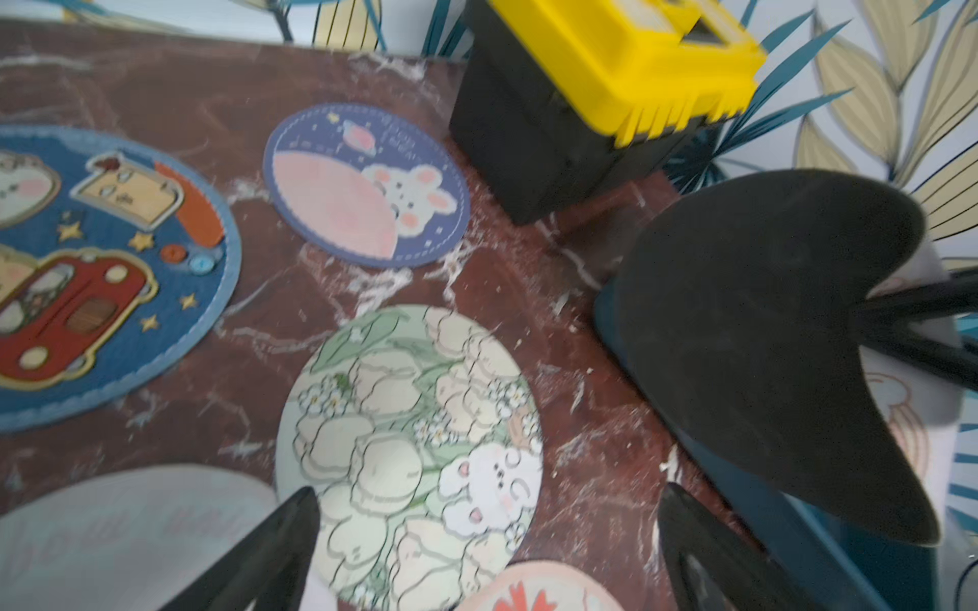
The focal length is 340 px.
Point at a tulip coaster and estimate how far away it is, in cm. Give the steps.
Position in the image: (409, 429)
Opposite edges: (276, 458), (541, 458)
Apparent size = 541 − 276 = 265 px
True size ≈ 17.6 cm
Distance = focal length × true size ÷ apparent size = 340 × 17.6 ÷ 265 = 22.6 cm
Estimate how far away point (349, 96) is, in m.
0.349
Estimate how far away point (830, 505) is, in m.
0.164
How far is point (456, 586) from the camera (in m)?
0.204
